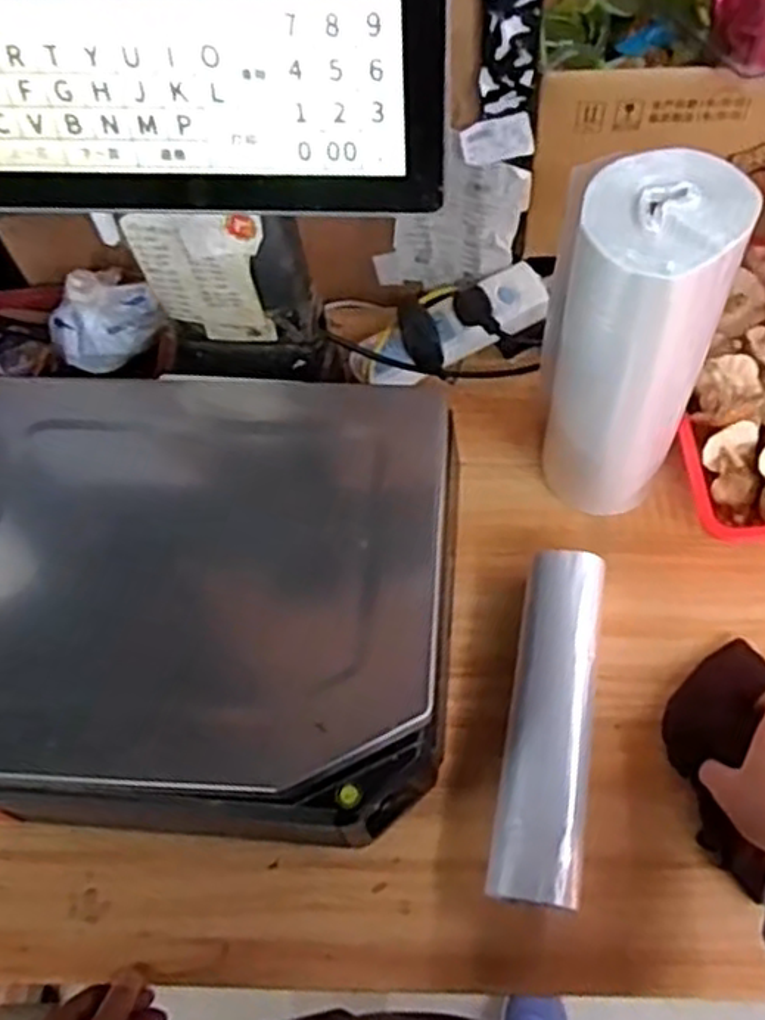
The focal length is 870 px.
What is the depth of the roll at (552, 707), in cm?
63.6
